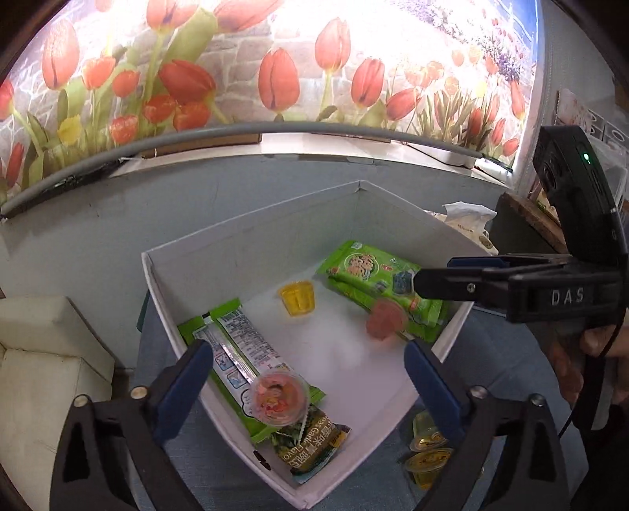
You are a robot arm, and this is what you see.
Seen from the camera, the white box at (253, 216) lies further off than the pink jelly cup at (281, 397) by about 6 centimeters.
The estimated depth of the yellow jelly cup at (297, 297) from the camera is 27 centimeters.
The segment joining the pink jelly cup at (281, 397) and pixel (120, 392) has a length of 89 centimeters.
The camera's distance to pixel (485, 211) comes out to 29 centimeters.
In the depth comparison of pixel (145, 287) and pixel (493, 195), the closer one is pixel (145, 287).
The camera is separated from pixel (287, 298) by 27 centimeters.
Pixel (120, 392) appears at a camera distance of 61 centimeters.
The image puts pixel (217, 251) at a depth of 22 centimeters.
